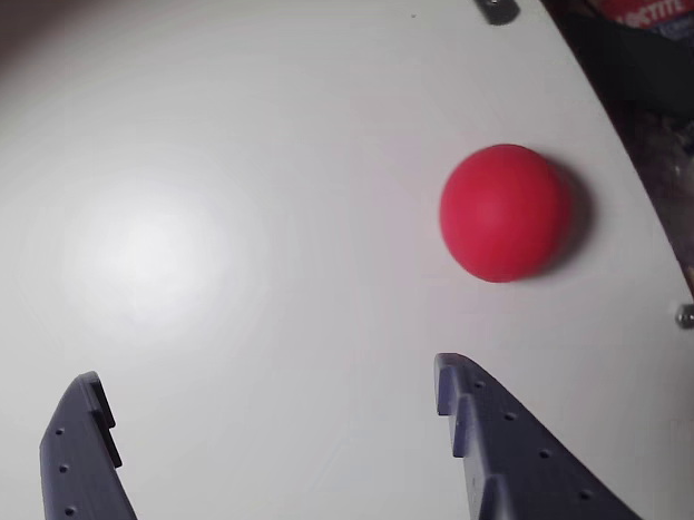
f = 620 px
[request] Let me know the depth of the red ball. Use inches. Roughly is fine.
[reply] 9 inches
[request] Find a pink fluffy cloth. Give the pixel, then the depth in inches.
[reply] no pink fluffy cloth in this image
